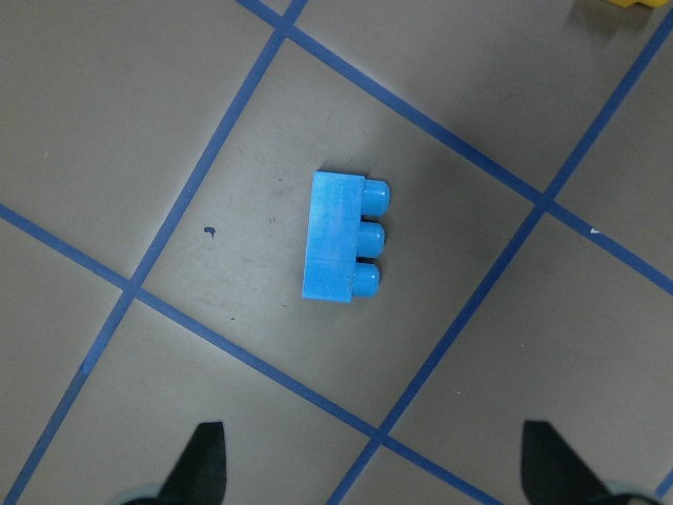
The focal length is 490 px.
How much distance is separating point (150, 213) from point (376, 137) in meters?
0.19

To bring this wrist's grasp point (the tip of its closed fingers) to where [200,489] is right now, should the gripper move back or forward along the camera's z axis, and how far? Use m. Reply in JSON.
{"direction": "back", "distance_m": 0.040}

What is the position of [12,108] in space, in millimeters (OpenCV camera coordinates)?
(-251, -112, 372)

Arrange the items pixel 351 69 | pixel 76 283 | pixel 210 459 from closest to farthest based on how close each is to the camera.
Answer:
1. pixel 210 459
2. pixel 351 69
3. pixel 76 283

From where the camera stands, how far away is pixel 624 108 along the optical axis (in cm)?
37.2

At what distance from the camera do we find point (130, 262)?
393 millimetres

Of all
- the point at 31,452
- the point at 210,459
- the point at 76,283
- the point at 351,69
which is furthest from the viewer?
the point at 31,452

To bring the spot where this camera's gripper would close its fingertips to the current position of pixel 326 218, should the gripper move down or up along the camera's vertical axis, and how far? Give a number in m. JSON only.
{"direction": "up", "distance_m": 0.084}

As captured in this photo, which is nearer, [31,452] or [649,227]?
[649,227]

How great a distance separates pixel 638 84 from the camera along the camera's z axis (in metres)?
0.37

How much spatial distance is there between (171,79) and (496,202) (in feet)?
0.88

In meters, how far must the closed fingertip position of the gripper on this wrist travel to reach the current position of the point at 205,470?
0.06

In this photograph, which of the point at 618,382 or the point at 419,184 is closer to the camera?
the point at 419,184

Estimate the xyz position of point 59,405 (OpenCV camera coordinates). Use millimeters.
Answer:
(-239, 129, 415)

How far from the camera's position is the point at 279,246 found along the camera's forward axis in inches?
15.40

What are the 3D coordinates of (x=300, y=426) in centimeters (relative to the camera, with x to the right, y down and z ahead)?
(-3.3, 14.7, 41.8)

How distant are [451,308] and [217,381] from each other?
20.5 centimetres

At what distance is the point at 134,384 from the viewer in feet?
1.35

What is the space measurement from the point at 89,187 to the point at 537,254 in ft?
1.18

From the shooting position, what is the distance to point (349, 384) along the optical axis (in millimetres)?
411

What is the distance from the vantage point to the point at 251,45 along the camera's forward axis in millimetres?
365

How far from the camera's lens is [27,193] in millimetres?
384

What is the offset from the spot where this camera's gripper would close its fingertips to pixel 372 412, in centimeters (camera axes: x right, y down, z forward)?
(1.6, 7.7, 25.5)

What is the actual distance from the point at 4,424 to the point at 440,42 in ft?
1.57

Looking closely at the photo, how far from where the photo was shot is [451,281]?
39.6 cm

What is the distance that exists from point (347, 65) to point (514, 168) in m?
0.15
